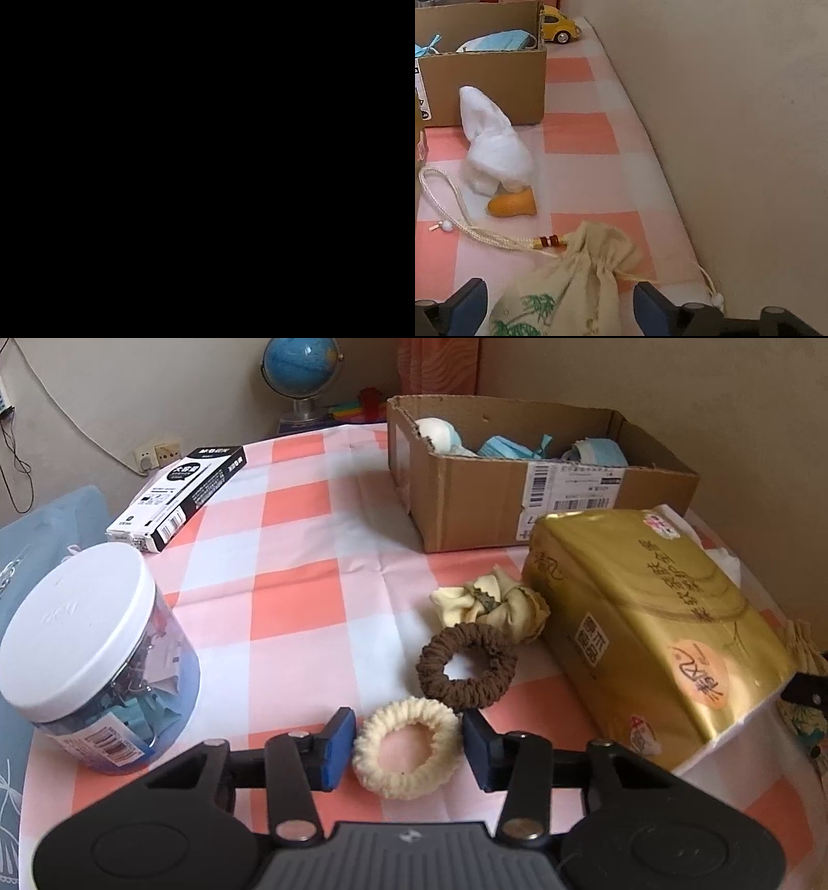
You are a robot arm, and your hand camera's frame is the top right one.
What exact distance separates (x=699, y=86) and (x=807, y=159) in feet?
0.332

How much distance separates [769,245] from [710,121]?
0.083 meters

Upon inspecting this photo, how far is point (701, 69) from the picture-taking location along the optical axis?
0.216 meters

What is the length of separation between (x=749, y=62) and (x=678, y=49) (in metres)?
0.084

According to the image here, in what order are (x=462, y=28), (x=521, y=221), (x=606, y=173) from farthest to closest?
1. (x=462, y=28)
2. (x=606, y=173)
3. (x=521, y=221)

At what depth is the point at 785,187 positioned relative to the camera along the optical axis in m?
0.146

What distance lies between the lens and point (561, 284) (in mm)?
132

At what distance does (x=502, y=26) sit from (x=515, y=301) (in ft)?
0.992

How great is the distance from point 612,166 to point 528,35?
163 mm

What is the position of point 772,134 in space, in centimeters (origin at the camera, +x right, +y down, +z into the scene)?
(6.9, -1.6, 15.5)

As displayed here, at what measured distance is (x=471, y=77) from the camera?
0.792 ft

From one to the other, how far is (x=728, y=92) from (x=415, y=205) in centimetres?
19.0

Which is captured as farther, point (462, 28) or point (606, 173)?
point (462, 28)

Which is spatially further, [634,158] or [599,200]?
[634,158]

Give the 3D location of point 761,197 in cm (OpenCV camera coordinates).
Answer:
(6.7, 1.3, 16.3)

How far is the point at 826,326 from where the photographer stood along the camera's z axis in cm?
11.4

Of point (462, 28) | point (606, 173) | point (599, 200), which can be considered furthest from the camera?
point (462, 28)

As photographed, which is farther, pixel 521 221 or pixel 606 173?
pixel 606 173

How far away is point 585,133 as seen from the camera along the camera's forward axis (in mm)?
288

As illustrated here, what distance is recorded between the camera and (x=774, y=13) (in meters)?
0.145

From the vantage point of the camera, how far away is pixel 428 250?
0.595ft

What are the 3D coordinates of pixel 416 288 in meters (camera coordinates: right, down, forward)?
(-0.106, 0.063, 0.162)

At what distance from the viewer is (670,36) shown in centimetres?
25.5
